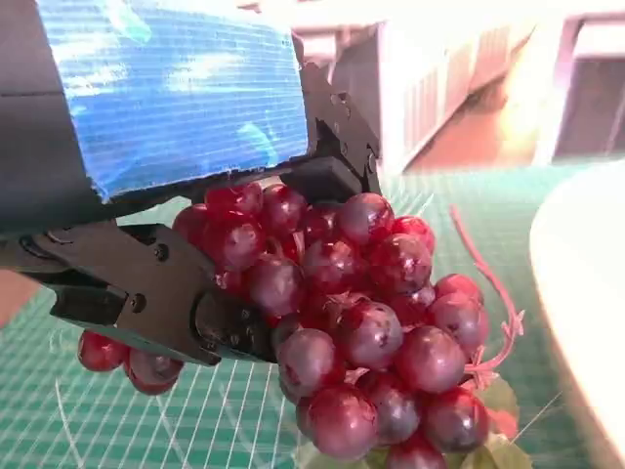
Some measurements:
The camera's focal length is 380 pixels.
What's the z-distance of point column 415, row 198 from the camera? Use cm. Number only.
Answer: 30.4
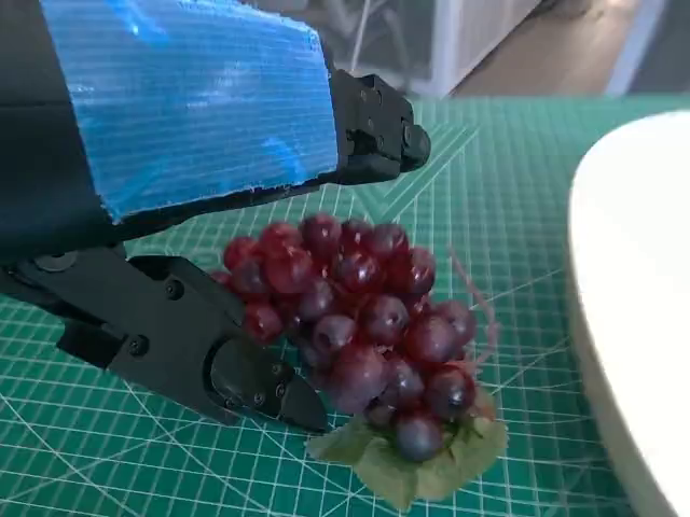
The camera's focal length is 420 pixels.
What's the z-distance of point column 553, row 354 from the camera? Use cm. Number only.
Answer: 18.3
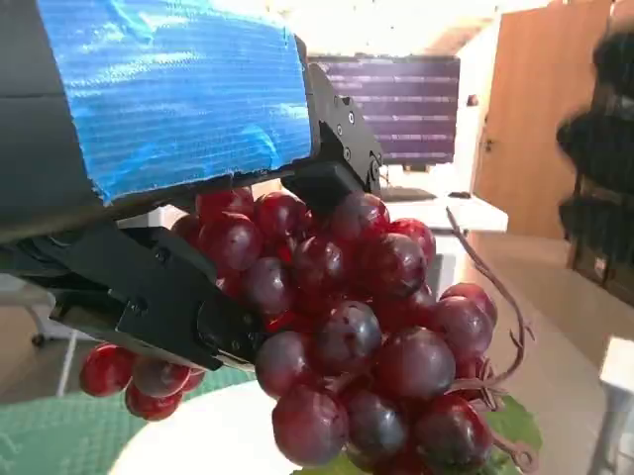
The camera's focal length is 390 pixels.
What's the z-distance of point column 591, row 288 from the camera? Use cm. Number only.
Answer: 246.3
